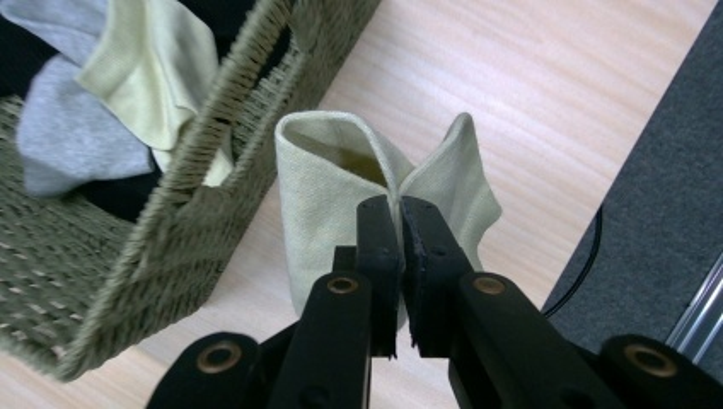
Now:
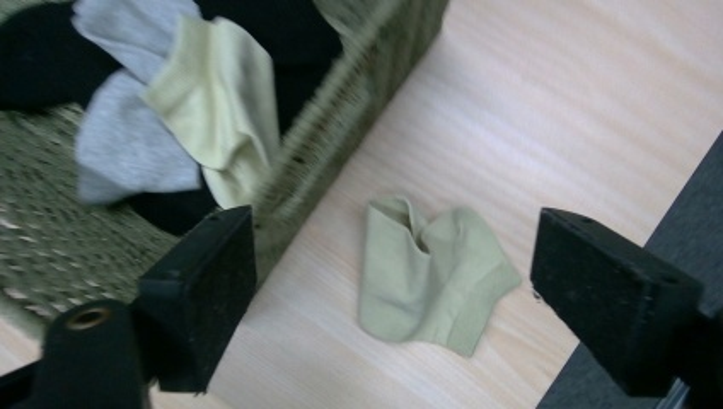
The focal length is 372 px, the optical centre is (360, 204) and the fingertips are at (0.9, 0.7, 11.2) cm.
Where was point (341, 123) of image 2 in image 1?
[273, 86]
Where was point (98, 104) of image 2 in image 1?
[35, 92]
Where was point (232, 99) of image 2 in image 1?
[168, 73]
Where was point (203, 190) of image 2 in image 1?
[155, 172]
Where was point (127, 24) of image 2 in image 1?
[56, 6]
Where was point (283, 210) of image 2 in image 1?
[222, 179]
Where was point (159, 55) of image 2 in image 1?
[92, 35]
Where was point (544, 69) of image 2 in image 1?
[494, 21]
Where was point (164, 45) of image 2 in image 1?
[98, 24]
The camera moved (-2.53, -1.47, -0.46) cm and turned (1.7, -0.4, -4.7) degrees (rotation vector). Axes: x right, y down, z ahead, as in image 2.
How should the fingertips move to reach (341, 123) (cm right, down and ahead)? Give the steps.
In image 1: (273, 86)
Lens distortion: small
Without the rotation = (273, 86) rotated by (-1.7, 0.4, 4.7) degrees = (286, 92)
Parallax in x = 286 - 341 = -55 px
Pixels from centre = 286 - 360 = -74 px
Depth = (focal length * move right - pixels from centre * move ahead) / parallax = (372 * (-2.53) - (-74) * (-0.46)) / (-55) = (-941.16 - 34.04) / (-55) = -975.2 / (-55) = 17.7 cm
Right of the camera = (x - centre x) * depth / focal length = (341 - 360) * 17.7 / 372 = -0.9 cm
Down from the camera = (y - centre y) * depth / focal length = (123 - 204) * 17.7 / 372 = -3.9 cm
From the fingertips = (right, down, depth) - fingertips = (-0.9, -3.9, 17.7) - (0.9, 0.7, 11.2) = (-1.8, -4.6, 6.5) cm
Between the fingers? no
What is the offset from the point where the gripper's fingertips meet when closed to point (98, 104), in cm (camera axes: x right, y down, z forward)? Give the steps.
In image 1: (35, 92)
Lens distortion: small
Without the rotation = (35, 92) rotated by (-1.7, 0.4, 4.7) degrees = (52, 79)
Parallax in x = 52 - 98 = -46 px
Pixels from centre = 52 - 360 = -308 px
Depth = (focal length * move right - pixels from centre * move ahead) / parallax = (372 * (-2.53) - (-308) * (-0.46)) / (-46) = (-941.16 - 141.68) / (-46) = -1082.84 / (-46) = 23.5 cm
Right of the camera ~ -16.8 cm
Down from the camera ~ -6.4 cm
From the fingertips = (right, down, depth) - fingertips = (-16.8, -6.4, 23.5) - (0.9, 0.7, 11.2) = (-17.7, -7.1, 12.3) cm
Between the fingers? no
